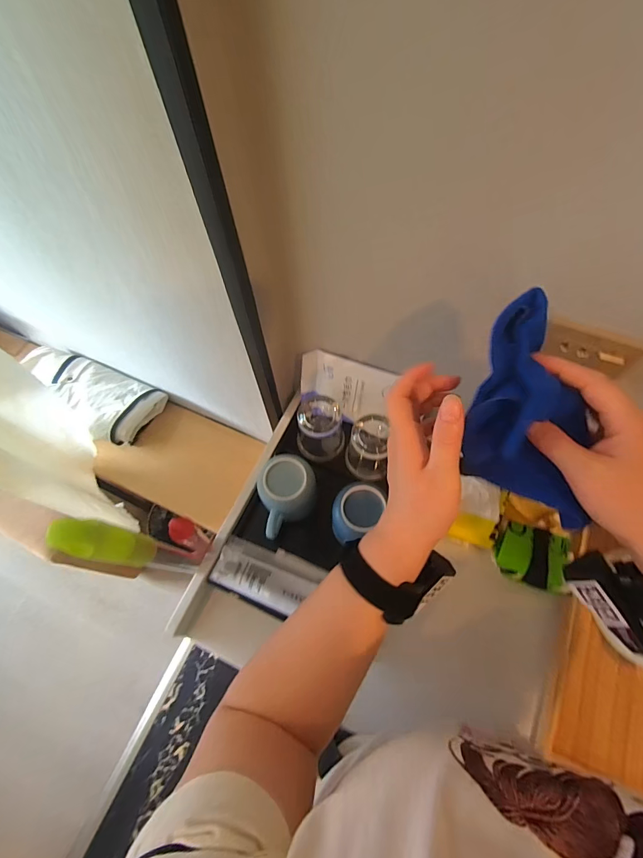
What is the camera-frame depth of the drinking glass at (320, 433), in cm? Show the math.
Edges: (320, 395), (320, 463)
Real size across the line of sight ≈ 10.5 cm
Size in the image = 463 − 395 = 68 px
Focal length ≈ 380 px
Depth = focal length × real size ÷ size in the image = 380 × 10.5 ÷ 68 = 58.7 cm
